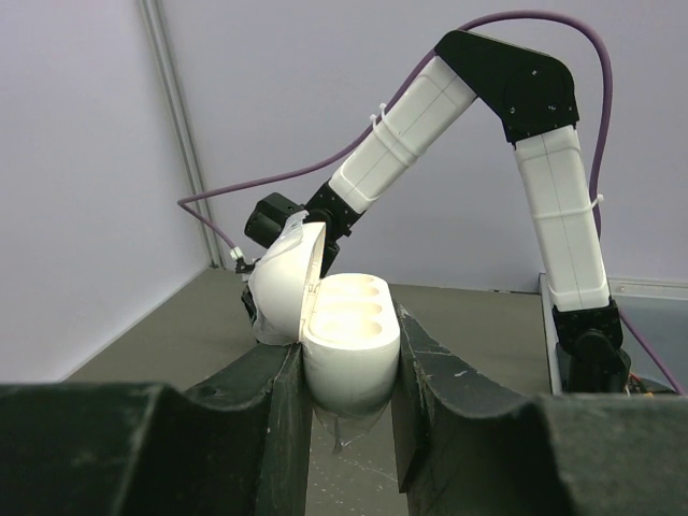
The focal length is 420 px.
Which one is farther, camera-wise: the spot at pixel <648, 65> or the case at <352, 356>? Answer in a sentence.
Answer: For the spot at pixel <648, 65> versus the case at <352, 356>, the deeper object is the spot at pixel <648, 65>.
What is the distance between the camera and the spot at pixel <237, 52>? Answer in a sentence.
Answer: The z-distance from the camera to the spot at pixel <237, 52> is 0.790 m.
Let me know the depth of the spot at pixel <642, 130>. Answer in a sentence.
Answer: The distance from the camera to the spot at pixel <642, 130> is 0.638 m.
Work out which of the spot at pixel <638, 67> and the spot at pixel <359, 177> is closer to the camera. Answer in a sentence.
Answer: Between the spot at pixel <638, 67> and the spot at pixel <359, 177>, the one more in the foreground is the spot at pixel <359, 177>.
